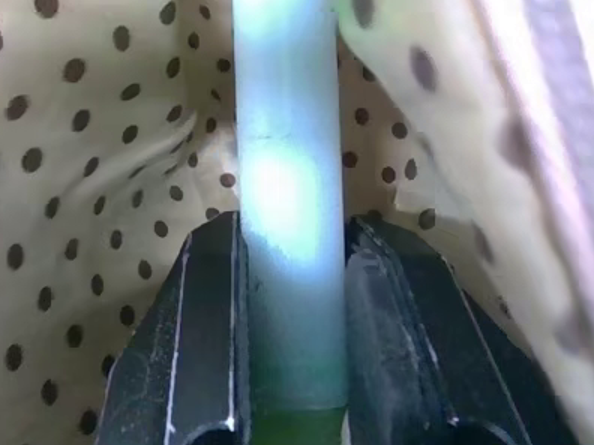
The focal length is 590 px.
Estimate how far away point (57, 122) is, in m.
0.084
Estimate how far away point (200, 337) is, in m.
0.065
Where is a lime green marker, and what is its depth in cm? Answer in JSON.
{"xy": [284, 90], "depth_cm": 8.3}
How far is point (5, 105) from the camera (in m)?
0.074
